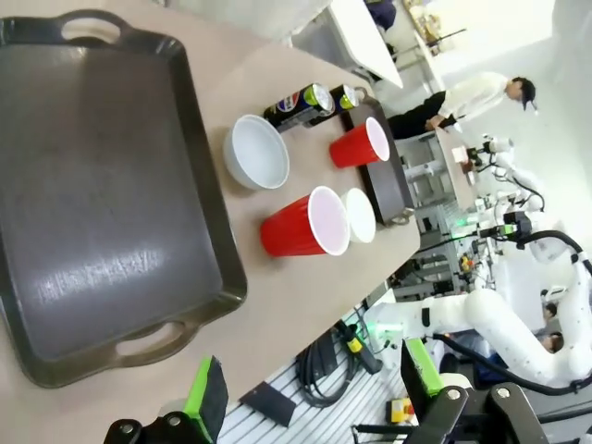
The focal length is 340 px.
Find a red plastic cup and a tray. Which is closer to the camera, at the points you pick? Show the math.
Red plastic cup: at (311, 227), depth ≈ 44.5 cm
Tray: at (117, 245), depth ≈ 32.6 cm
Comparison: 32.6 < 44.5
Closer to the camera: tray
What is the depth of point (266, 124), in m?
0.520
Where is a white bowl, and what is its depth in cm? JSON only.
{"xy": [255, 153], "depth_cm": 52.2}
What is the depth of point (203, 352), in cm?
39.2
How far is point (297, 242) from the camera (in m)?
0.468
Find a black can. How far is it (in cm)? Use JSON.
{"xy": [309, 102], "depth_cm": 52.1}
